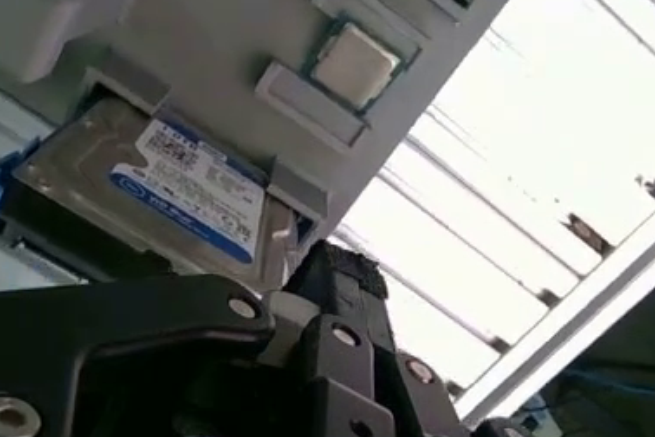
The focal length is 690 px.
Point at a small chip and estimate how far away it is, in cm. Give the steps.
Pixel: (356, 66)
Edge pixels: (324, 45), (384, 88)
Size in the image = √((384 - 324)² + (88 - 45)²) = 74 px
True size ≈ 3.4 cm
Depth = focal length × true size / size in the image = 690 × 3.4 / 74 = 31.7 cm
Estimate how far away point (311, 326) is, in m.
0.13
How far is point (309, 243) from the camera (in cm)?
34.0
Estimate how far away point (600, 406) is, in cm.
139.8
